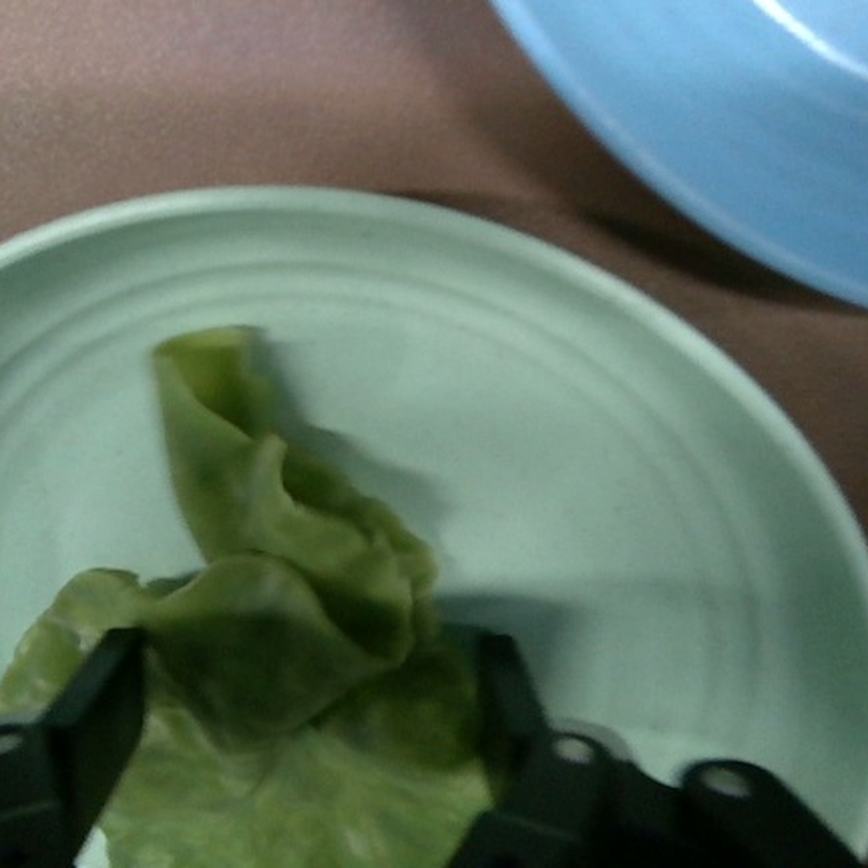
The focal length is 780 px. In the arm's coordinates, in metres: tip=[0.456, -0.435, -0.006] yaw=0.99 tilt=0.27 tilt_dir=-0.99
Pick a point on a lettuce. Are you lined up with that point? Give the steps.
Lettuce: at (280, 627)
Where the gripper would land: (309, 688)
Offset right in the picture ≈ 0.001 m
Offset up in the picture ≈ 0.035 m
Picture right, in the arm's axes = (cos(yaw), sin(yaw)) = (cos(0.99), sin(0.99)) = (0.549, 0.836)
Picture up, in the arm's axes = (-sin(yaw), cos(yaw)) = (-0.836, 0.549)
Move = offset right × picture right + offset up × picture up = 0.001 × (0.549, 0.836) + 0.035 × (-0.836, 0.549) = (-0.029, 0.020) m
New position = tip + move = (0.456, -0.435) + (-0.029, 0.020) = (0.427, -0.415) m
Distance to move = √((-0.029)² + 0.020²) = 0.035 m
Lined up (within 0.02 m)? 0.035 ≥ 0.02, so no
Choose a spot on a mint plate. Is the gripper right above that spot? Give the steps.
Mint plate: at (674, 505)
Where the gripper would land: (309, 688)
Offset right in the picture ≈ 0.065 m
Offset up in the picture ≈ 0.052 m
Picture right, in the arm's axes = (cos(yaw), sin(yaw)) = (cos(0.99), sin(0.99)) = (0.549, 0.836)
Picture up, in the arm's axes = (-sin(yaw), cos(yaw)) = (-0.836, 0.549)
Move = offset right × picture right + offset up × picture up = 0.065 × (0.549, 0.836) + 0.052 × (-0.836, 0.549) = (-0.008, 0.083) m
New position = tip + move = (0.456, -0.435) + (-0.008, 0.083) = (0.448, -0.352) m
Distance to move = √((-0.008)² + 0.083²) = 0.083 m
Lined up (within 0.02 m)? 0.083 ≥ 0.02, so no
